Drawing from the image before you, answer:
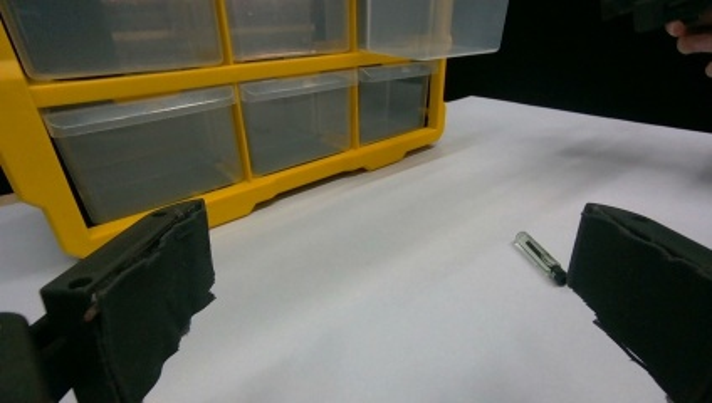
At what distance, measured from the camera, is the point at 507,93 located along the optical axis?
77.5cm

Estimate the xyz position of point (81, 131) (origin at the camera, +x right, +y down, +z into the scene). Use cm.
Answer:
(-16.8, -4.3, 22.1)

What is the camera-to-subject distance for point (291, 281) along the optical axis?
23.4cm

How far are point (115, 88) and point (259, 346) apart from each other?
18.2 cm

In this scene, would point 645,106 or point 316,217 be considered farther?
point 645,106

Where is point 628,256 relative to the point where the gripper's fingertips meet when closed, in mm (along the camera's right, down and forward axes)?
(46, 4, -40)

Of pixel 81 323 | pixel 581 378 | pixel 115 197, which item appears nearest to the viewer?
pixel 81 323

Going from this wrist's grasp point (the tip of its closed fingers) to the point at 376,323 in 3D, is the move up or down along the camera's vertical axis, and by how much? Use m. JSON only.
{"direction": "down", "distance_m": 0.059}

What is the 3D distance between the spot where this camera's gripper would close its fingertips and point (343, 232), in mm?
175

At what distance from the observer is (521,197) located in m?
0.33

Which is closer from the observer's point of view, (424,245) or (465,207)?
(424,245)

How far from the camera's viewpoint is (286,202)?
0.33 metres

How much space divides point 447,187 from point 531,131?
0.24m

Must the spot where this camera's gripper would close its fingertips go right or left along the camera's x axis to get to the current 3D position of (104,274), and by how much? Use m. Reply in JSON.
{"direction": "left", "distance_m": 0.053}

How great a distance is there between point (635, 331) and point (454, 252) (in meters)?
0.19

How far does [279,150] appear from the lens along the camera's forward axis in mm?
329

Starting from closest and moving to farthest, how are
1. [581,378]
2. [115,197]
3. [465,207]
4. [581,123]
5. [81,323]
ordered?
[81,323] → [581,378] → [115,197] → [465,207] → [581,123]

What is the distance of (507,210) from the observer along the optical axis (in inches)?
12.30

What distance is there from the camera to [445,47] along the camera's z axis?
301 mm

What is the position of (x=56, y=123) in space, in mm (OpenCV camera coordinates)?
(-177, -46, 213)

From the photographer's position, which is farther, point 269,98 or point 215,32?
point 269,98

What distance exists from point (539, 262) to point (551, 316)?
45 millimetres

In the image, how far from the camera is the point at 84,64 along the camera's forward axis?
218mm

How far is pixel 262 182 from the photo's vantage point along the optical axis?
1.043ft

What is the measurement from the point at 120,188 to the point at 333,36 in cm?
21.2

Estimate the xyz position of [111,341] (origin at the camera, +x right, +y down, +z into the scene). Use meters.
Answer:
(-0.042, 0.024, 0.062)

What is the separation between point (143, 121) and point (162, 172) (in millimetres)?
44
